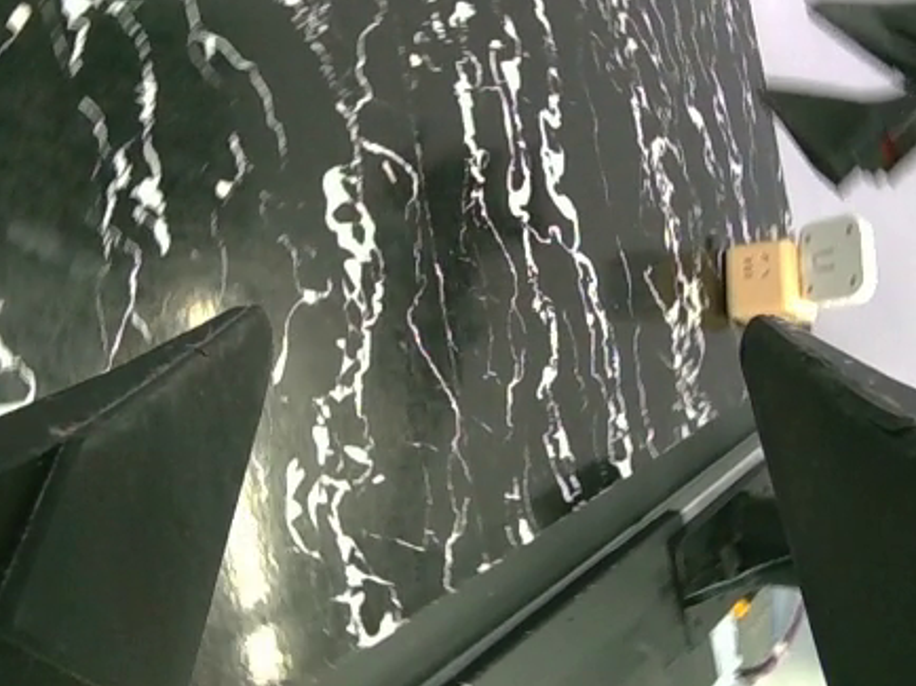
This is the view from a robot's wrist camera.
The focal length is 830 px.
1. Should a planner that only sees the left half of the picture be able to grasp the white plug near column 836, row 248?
No
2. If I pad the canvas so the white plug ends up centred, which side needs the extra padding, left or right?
Right
